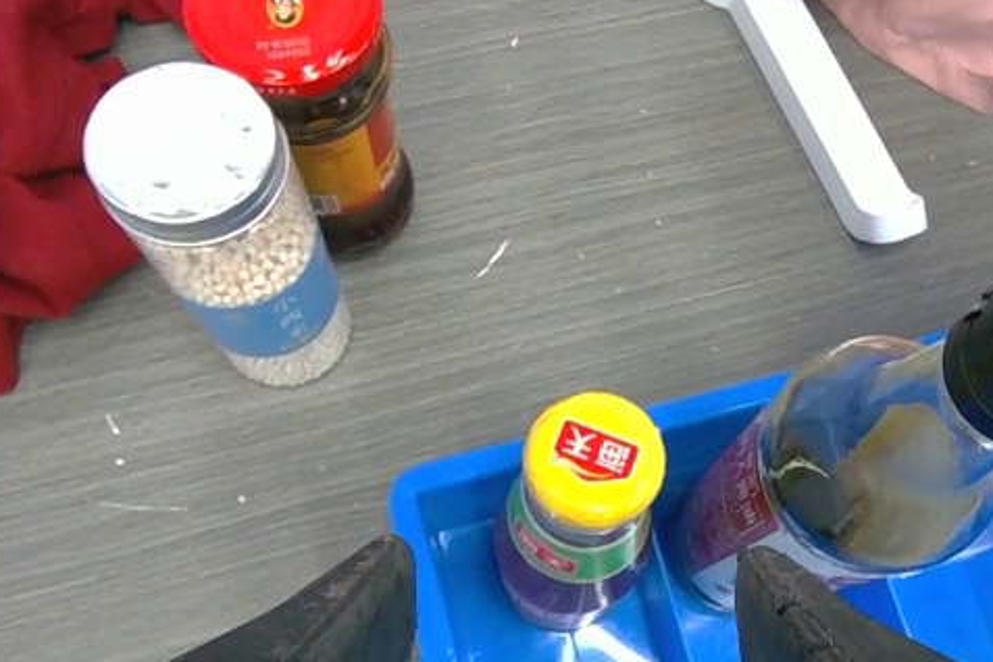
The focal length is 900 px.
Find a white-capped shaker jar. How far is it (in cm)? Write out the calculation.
Position in the image: (192, 173)
Endpoints: (156, 268), (299, 178)
Size in pixels = √((299 − 156)² + (268 − 178)²) = 169 px
Physical size ≈ 5.4 cm
Distance = focal length × physical size / size in pixels = 900 × 5.4 / 169 = 28.8 cm
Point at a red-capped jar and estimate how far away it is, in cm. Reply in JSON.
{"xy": [284, 3], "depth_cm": 30.0}
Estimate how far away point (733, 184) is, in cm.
45.3
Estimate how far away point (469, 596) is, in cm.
38.5
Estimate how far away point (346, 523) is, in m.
0.393
